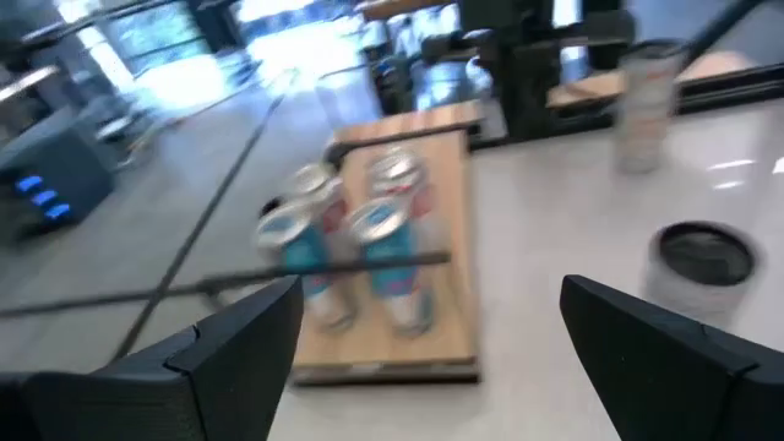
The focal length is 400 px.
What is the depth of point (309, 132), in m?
2.91
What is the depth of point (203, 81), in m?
4.31
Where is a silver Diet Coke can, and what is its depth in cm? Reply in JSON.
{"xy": [398, 178], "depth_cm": 37.9}
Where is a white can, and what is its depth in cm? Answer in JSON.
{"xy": [652, 61], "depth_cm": 44.6}
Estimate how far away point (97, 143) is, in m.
3.14
